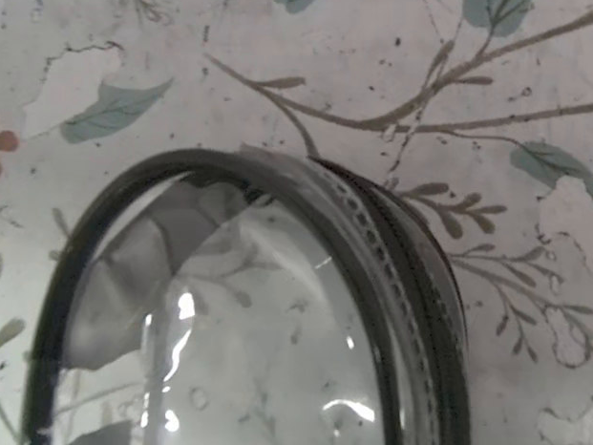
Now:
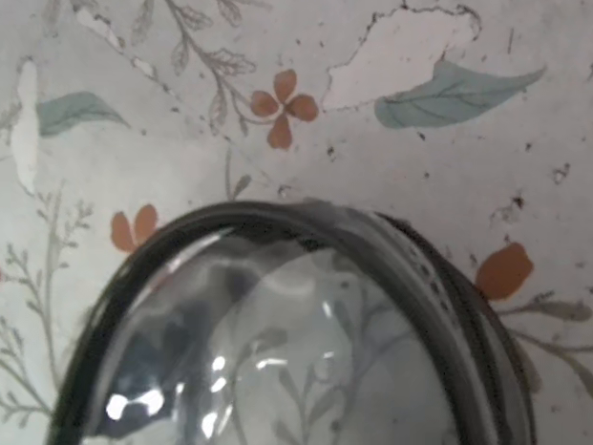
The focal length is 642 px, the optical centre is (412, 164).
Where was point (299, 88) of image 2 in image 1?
[0, 126]
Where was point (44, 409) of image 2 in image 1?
out of view
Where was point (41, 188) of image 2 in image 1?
out of view
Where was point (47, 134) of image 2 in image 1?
out of view
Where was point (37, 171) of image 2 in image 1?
out of view
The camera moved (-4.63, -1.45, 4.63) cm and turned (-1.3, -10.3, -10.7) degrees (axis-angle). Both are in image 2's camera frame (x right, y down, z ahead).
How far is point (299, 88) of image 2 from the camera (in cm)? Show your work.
In image 1: (0, 126)
Lens distortion: small
With the camera's turn undone = (0, 126) rotated by (1.3, 10.3, 10.7) degrees = (160, 56)
Shift in x = 160 - 299 = -139 px
Pixels from centre = 160 - 412 = -252 px
Depth = (focal length * move right - pixels from centre * move ahead) / shift = (642 * (-4.63) - (-252) * 4.63) / (-139) = (-2972.46 - (-1166.76)) / (-139) = -1805.7 / (-139) = 13.0 cm
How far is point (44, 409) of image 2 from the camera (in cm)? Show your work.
In image 1: out of view, so can't triangulate
Depth by eye ~ 15.3 cm
